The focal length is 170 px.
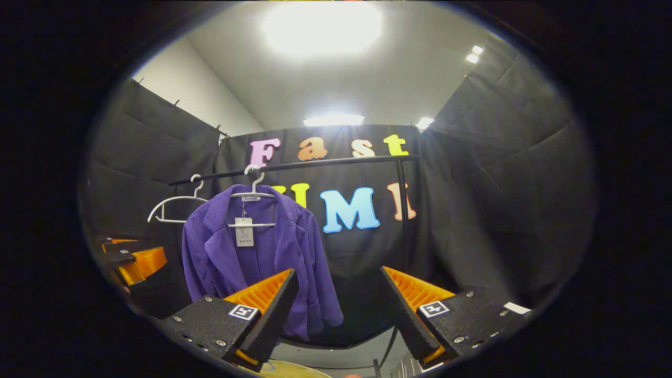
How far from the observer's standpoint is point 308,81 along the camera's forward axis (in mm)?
1937

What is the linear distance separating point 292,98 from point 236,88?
0.988m

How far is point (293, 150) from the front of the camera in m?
1.226

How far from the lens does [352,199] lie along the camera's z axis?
1045mm

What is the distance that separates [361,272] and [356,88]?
2.697m

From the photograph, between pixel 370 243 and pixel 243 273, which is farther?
pixel 370 243

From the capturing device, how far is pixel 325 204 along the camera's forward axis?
41.01 inches

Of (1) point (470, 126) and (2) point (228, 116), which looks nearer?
(1) point (470, 126)

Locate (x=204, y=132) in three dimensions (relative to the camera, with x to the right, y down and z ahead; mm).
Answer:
(-1160, -596, 1032)

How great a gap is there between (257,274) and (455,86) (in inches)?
133.35

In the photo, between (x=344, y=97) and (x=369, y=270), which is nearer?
(x=369, y=270)

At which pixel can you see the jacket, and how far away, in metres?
[256, 263], 0.407 metres

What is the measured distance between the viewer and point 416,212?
3.304ft

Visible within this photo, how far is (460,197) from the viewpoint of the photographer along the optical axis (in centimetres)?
73.0

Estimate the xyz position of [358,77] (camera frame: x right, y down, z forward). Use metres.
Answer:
(0.302, -1.902, 1.906)

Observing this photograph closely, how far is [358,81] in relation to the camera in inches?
77.81

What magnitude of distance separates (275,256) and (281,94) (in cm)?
274.2

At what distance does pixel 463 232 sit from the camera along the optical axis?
660mm
